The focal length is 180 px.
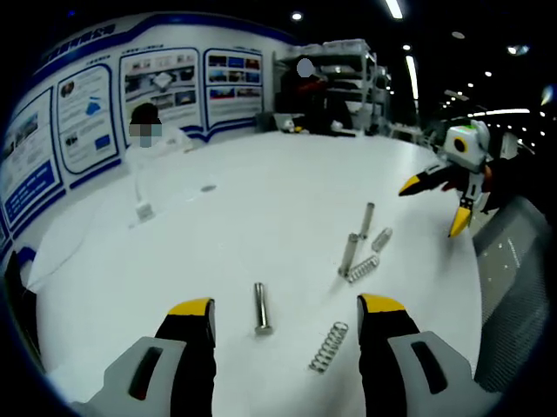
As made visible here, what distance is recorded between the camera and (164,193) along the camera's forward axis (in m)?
0.427

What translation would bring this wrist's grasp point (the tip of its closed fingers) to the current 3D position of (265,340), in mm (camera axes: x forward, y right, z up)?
(28, -19, -61)

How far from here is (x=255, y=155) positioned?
0.685 meters

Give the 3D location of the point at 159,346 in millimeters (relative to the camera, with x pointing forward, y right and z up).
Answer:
(50, -52, -57)

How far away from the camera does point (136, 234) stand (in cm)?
27.5

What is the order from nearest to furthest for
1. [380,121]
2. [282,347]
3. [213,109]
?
[282,347]
[213,109]
[380,121]

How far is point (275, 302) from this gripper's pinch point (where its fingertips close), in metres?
0.076

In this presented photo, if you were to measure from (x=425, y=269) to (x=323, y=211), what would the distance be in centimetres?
20.5

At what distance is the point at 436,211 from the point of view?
322 mm

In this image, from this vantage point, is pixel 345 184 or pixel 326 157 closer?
pixel 345 184

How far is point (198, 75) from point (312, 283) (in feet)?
7.691

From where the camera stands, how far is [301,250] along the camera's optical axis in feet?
0.818

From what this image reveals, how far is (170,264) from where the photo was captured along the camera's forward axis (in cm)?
22.1

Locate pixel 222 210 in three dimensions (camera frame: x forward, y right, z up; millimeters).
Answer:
(344, -115, 4)

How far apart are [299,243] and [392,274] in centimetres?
13.9

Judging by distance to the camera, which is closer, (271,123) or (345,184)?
(345,184)

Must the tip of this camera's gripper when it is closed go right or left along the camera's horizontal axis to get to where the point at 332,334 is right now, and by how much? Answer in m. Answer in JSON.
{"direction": "right", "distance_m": 0.045}

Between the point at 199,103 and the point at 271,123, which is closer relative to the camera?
the point at 199,103

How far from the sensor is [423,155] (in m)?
0.880

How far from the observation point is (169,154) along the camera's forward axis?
1.011 m

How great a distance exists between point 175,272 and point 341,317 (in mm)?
213

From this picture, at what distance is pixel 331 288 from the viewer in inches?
7.60

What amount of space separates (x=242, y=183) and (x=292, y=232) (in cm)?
22.8

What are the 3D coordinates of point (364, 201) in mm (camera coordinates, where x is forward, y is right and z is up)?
(362, 173, 23)

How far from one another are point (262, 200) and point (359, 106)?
9.720ft

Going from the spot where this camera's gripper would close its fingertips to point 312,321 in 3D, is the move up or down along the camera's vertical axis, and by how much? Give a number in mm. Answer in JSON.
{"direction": "down", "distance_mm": 50}

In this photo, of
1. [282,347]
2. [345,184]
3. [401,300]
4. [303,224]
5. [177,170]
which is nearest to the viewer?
[282,347]
